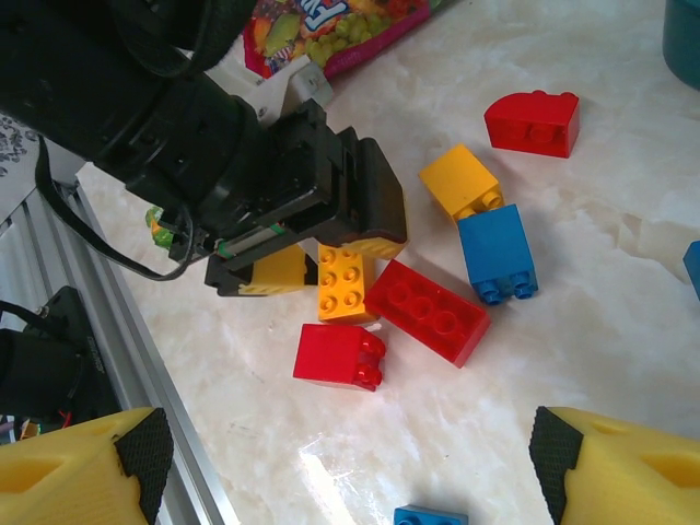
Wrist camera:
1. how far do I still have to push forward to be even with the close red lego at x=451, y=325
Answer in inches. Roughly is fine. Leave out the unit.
5
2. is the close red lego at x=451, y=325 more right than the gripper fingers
Yes.
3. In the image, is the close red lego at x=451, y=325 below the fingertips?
No.
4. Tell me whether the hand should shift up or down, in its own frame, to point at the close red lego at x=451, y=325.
down
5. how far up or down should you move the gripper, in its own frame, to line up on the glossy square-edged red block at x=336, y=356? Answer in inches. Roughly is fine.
down 3
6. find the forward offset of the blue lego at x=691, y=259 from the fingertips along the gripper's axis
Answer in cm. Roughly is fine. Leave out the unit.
11
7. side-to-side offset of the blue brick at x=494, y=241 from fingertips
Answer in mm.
right 74
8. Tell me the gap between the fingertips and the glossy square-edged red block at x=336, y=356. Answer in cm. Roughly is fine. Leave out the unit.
14
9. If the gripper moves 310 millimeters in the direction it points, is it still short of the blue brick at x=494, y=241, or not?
No.
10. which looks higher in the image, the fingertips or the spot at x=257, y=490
The fingertips.
